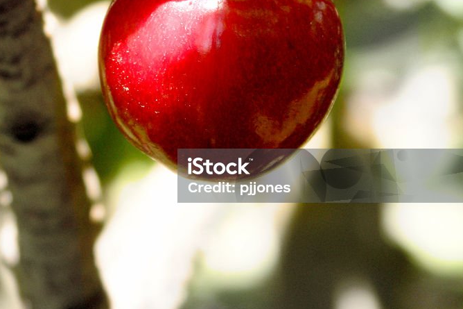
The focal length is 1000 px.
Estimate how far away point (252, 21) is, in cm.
9.7
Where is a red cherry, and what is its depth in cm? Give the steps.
Pixel: (218, 62)
Edges: (101, 66), (342, 57)
Apparent size = √((342 - 101)² + (66 - 57)²) = 241 px
Actual size ≈ 2.4 cm
Depth = focal length · actual size / apparent size = 1000 · 2.4 / 241 = 10.0 cm
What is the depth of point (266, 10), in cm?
9.7
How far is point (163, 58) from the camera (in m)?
0.099
